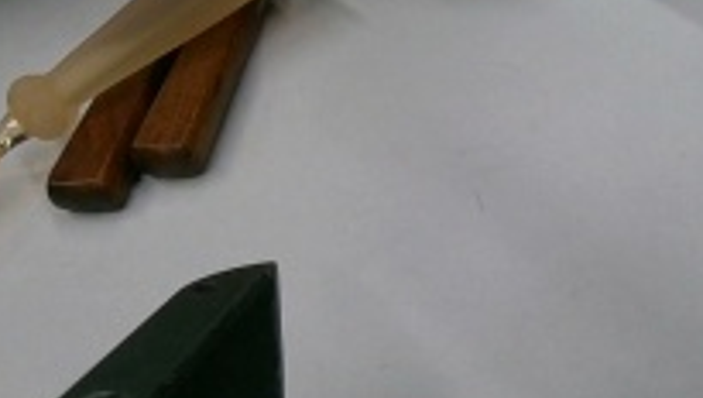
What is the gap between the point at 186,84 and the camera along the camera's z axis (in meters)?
0.193

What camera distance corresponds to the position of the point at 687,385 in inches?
4.73

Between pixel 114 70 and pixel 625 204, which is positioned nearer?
pixel 625 204

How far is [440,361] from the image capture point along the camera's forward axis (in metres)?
0.136

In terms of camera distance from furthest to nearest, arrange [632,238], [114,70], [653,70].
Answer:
[114,70] > [653,70] > [632,238]

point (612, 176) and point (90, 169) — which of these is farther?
point (90, 169)

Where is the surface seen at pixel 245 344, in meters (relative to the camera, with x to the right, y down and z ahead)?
(-0.011, 0.016, 0.084)

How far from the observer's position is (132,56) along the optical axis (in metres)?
0.195

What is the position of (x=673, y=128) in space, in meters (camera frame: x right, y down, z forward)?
(0.072, -0.016, 0.159)

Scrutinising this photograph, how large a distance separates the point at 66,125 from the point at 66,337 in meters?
0.055

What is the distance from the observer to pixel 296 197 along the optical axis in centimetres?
17.3

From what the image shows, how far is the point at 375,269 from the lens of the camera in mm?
154

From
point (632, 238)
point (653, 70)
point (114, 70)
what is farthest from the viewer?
point (114, 70)

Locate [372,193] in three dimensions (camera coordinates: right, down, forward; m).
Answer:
(0.005, -0.001, 0.168)

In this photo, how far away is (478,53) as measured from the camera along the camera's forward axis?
192 millimetres

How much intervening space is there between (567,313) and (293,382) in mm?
53

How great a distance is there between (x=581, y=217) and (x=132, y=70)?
0.116 meters

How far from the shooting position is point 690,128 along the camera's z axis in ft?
0.519

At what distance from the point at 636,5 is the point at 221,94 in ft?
0.357

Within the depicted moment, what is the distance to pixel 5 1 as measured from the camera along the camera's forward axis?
0.862 feet

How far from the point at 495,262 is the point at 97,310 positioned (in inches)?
3.29

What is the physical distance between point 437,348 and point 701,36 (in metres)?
0.106

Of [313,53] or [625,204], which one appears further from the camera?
[313,53]
